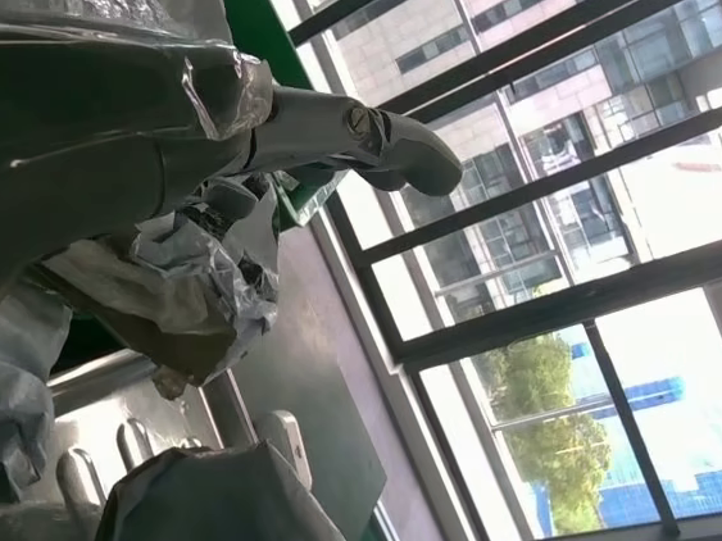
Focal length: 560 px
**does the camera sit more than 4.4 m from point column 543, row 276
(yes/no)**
No.

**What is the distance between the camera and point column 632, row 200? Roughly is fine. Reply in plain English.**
The camera depth at point column 632, row 200 is 2.3 m.

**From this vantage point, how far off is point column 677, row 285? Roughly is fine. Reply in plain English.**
The estimated depth of point column 677, row 285 from the camera is 2.2 m.

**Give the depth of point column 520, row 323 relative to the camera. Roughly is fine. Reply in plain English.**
The camera sees point column 520, row 323 at a depth of 2.6 m.

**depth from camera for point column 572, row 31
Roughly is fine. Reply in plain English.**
Seen from the camera, point column 572, row 31 lies at a depth of 2.3 m.

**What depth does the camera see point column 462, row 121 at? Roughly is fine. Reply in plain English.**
From where the picture was taken, point column 462, row 121 is about 2.5 m away.

